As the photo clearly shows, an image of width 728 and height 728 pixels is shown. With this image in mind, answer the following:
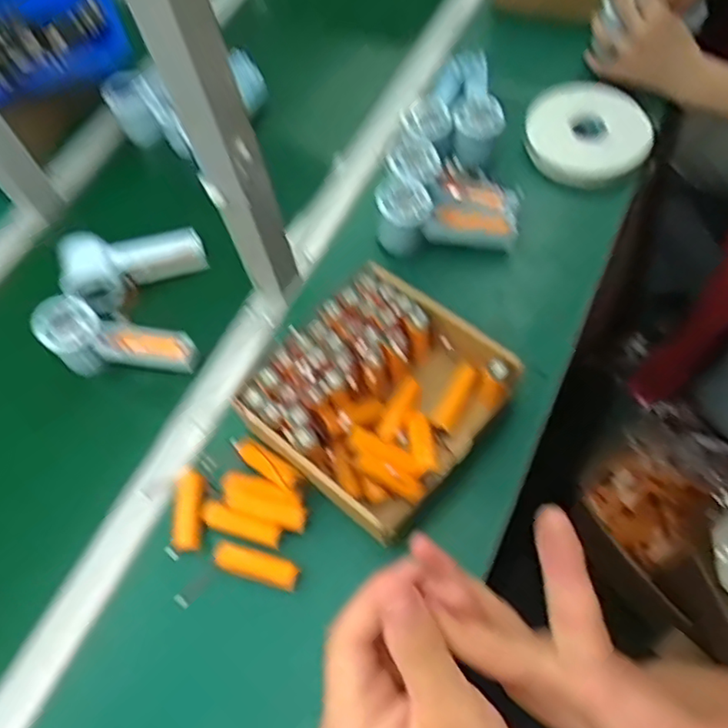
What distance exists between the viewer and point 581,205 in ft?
2.282

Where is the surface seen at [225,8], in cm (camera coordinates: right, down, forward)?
(-22.8, -58.5, 104.9)

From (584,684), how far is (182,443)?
1.495 ft

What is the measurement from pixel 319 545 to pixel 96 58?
65.0 centimetres

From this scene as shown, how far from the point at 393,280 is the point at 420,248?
99mm

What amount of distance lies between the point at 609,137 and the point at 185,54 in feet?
1.728

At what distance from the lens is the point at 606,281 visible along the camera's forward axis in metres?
1.355

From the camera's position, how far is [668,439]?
43.93 inches

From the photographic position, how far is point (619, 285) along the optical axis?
4.435ft

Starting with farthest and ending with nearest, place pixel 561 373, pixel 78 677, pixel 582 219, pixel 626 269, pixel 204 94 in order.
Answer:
pixel 626 269 → pixel 582 219 → pixel 561 373 → pixel 78 677 → pixel 204 94

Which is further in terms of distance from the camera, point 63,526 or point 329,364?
point 63,526

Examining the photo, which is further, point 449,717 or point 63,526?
point 63,526

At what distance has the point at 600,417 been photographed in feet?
3.704

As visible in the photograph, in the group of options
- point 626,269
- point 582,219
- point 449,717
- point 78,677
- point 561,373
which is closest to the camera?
point 449,717

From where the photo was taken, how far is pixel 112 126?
2.769 feet

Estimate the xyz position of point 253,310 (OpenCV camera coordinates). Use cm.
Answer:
(-12.1, -5.8, 67.9)

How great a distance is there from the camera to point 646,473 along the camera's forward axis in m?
1.150

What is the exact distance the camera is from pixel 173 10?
1.329ft

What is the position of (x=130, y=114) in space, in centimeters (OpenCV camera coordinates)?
(-30.1, -32.0, 81.6)

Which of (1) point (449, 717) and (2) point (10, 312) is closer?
(1) point (449, 717)

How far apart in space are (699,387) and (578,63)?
0.813 metres

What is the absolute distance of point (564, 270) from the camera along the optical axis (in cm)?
66.3

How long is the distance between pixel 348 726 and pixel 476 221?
553 mm
